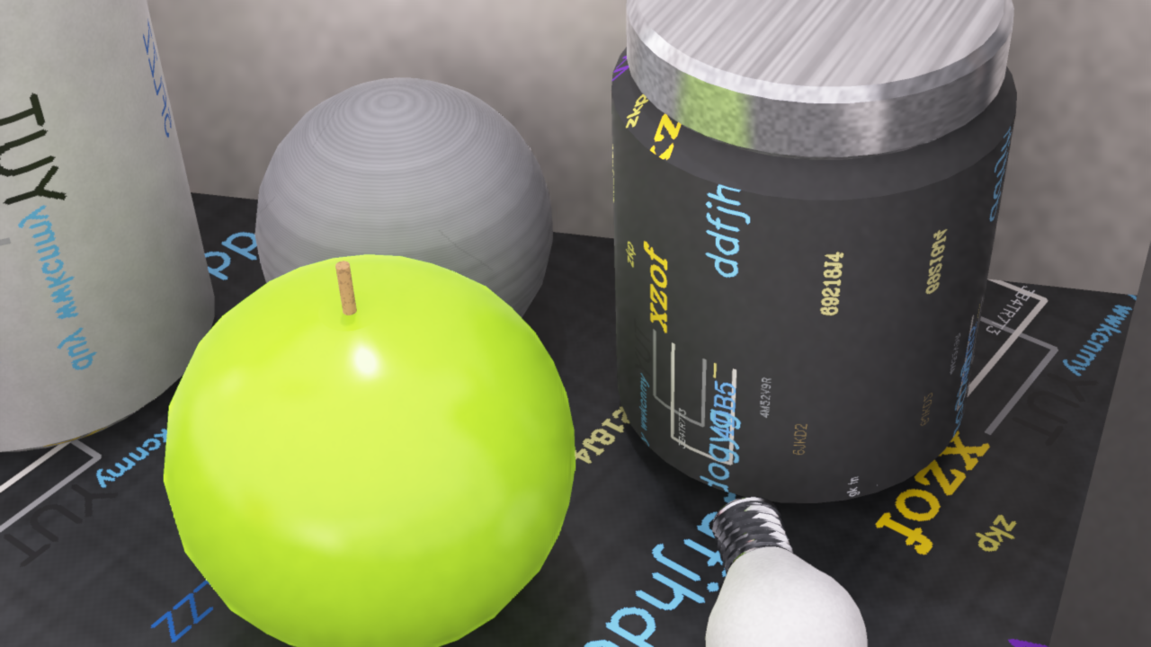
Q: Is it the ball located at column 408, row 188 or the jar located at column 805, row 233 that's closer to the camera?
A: the jar
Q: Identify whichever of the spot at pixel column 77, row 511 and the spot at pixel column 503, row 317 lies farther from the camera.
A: the spot at pixel column 77, row 511
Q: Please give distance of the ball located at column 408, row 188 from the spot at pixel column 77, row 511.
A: 10.1 centimeters
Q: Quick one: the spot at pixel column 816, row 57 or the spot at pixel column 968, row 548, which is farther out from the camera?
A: the spot at pixel column 968, row 548
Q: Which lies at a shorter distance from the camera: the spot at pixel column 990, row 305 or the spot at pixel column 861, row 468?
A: the spot at pixel column 861, row 468
